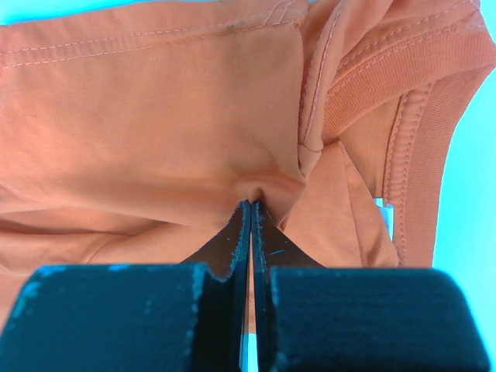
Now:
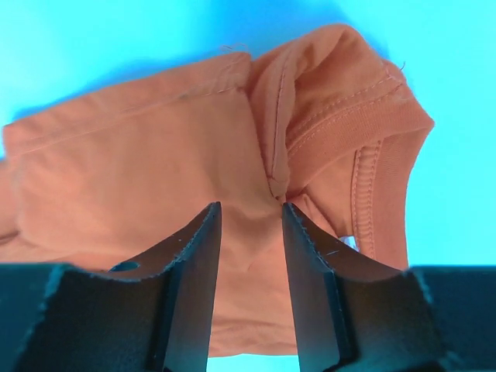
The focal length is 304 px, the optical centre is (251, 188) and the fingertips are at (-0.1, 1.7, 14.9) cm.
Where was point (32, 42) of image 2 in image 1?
out of view
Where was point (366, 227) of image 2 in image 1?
[399, 187]
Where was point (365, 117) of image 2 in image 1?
[426, 50]
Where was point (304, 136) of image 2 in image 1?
[351, 72]
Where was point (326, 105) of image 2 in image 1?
[384, 34]
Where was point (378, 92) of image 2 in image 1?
[449, 19]
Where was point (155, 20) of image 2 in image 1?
out of view
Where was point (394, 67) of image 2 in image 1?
out of view
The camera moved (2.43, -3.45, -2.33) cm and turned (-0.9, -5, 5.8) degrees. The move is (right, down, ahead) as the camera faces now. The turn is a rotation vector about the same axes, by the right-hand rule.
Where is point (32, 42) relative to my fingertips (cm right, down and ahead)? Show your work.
In image 1: out of view, so can't triangulate
Depth ≈ 15.4 cm
Right of the camera ≈ -11.3 cm
Down from the camera ≈ -7.5 cm
From the fingertips = (right, down, depth) - fingertips = (-11.3, -7.5, 15.4) - (-0.1, 1.7, 14.9) = (-11.2, -9.2, 0.5) cm
Between the fingers? no
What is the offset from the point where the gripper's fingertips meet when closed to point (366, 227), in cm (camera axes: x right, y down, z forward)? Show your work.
In image 1: (399, 187)
Lens distortion: small
Without the rotation = (399, 187) rotated by (0.9, 5, -5.8) degrees = (432, 165)
Parallax in x = 432 - 366 = 66 px
Pixels from centre = 432 - 251 = 181 px
Depth = (focal length × move right - pixels from centre × move ahead) / parallax = (304 × 2.43 - 181 × (-2.33)) / 66 = (738.72 - (-421.73)) / 66 = 1160.45 / 66 = 17.6 cm
Right of the camera = (x - centre x) × depth / focal length = (366 - 251) × 17.6 / 304 = 6.7 cm
Down from the camera = (y - centre y) × depth / focal length = (227 - 188) × 17.6 / 304 = 2.3 cm
From the fingertips = (right, down, depth) - fingertips = (6.7, 2.3, 17.6) - (-0.1, 1.7, 14.9) = (6.8, 0.6, 2.7) cm
Between the fingers? no
